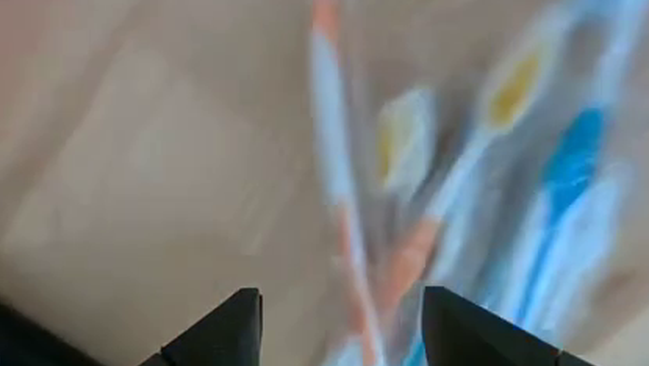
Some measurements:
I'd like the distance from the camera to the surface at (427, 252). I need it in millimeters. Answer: Around 169 millimeters.
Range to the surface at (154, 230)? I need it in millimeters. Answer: Around 178 millimeters.
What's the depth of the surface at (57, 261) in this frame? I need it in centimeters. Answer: Around 18.3 centimeters.
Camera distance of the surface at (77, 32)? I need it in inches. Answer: Around 6.0 inches.
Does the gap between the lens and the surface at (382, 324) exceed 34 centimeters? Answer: No.
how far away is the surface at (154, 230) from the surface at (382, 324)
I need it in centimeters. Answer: Around 8.9 centimeters.
